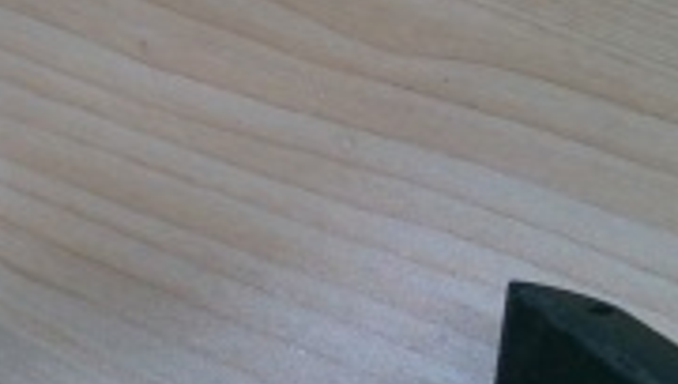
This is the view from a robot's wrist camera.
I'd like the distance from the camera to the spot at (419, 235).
12.8 cm
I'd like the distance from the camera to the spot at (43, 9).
14.2 cm
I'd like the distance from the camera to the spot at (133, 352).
10.8 cm
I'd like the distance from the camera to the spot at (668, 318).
12.7 cm
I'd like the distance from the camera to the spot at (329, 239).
12.4 cm
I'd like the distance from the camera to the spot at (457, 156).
13.8 cm
